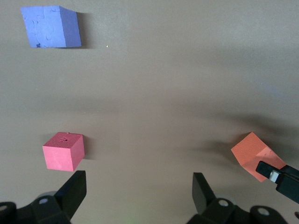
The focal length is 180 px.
Before I do anything, I need to know how wide the pinkish-red cube seen at (64, 151) is. (in cm) Answer: 8.7 centimetres
Camera-wise, the pinkish-red cube seen at (64, 151) or the purple-blue cube seen at (49, 26), which is closer? Answer: the purple-blue cube
Distance from the purple-blue cube seen at (49, 26) to the pinkish-red cube seen at (64, 151) (cm)? Answer: 23.2 centimetres
